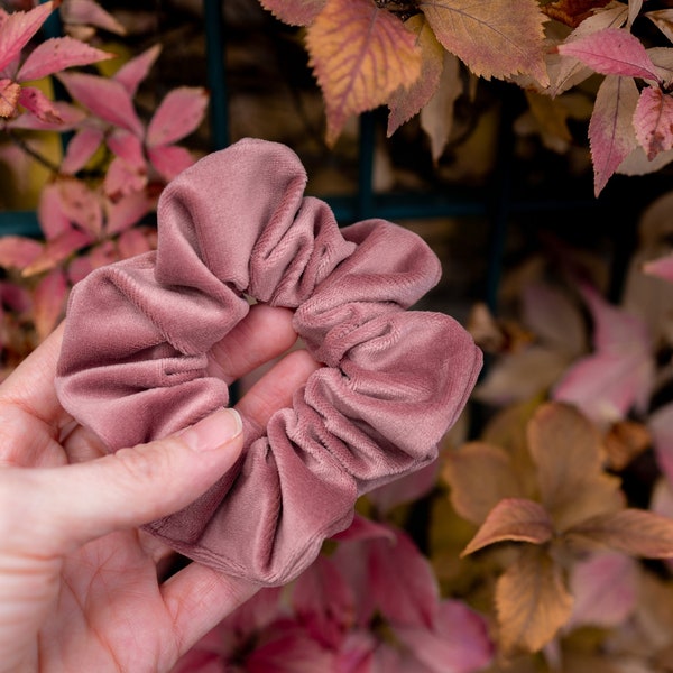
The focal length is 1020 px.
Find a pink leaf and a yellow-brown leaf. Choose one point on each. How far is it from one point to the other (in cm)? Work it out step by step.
Pink leaf: at (610, 365), depth ≈ 41.7 cm
Yellow-brown leaf: at (532, 601), depth ≈ 34.5 cm
Difference in the image plane ≈ 9.0 cm
Depth difference = 41.7 - 34.5 = 7.2 cm
Straight-line distance = √(difference in the image plane² + depth difference²) = √(9.0² + 7.2²) = 11.5 cm
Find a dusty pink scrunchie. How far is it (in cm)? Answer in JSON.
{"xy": [333, 321], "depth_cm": 31.5}
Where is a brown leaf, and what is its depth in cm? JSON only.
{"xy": [563, 452], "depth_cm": 38.4}
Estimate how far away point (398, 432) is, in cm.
30.2
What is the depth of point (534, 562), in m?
0.354
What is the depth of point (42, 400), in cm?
34.7
